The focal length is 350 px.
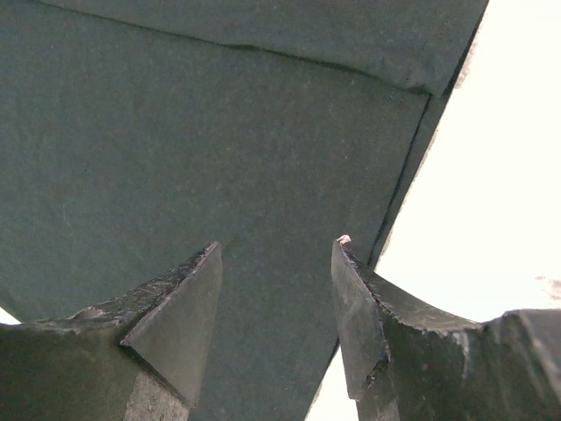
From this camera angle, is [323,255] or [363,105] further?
[323,255]

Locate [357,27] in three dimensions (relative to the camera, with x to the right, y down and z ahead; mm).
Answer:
(42, -110, 208)

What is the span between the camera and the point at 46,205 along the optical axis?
0.319m

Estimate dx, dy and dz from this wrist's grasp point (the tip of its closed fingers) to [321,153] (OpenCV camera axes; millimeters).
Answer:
(28, -54, 78)

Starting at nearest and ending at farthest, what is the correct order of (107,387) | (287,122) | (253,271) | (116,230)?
(107,387) < (287,122) < (253,271) < (116,230)

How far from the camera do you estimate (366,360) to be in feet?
0.266

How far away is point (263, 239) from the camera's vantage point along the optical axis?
249mm

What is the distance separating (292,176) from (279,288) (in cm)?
8.1

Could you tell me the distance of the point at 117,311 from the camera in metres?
0.076

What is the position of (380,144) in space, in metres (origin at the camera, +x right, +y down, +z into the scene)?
(0.058, -0.040, 0.213)

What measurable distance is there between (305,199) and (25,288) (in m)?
0.310

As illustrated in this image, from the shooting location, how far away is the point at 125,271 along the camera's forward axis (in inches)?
11.64

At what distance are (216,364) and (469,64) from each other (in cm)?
27.4

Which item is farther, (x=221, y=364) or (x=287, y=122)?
(x=221, y=364)

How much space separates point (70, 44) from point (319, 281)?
0.281m

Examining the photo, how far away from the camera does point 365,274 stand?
0.105m

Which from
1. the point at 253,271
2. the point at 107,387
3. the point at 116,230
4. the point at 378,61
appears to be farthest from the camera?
the point at 116,230

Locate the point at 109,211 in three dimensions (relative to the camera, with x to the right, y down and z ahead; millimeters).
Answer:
(-153, 3, 294)

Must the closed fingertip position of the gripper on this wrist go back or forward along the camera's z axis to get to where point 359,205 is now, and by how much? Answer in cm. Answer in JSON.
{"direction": "forward", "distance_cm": 7.3}

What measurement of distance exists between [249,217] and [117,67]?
162 mm

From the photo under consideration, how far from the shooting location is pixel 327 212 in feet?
0.755

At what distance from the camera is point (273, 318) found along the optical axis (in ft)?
0.832

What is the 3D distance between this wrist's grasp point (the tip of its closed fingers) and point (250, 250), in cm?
10.7

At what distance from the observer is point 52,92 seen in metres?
0.299

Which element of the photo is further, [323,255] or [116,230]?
[116,230]

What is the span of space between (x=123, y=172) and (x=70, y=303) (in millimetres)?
145

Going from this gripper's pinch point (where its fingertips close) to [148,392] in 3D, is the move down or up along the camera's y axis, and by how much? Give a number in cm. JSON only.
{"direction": "down", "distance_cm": 2.1}
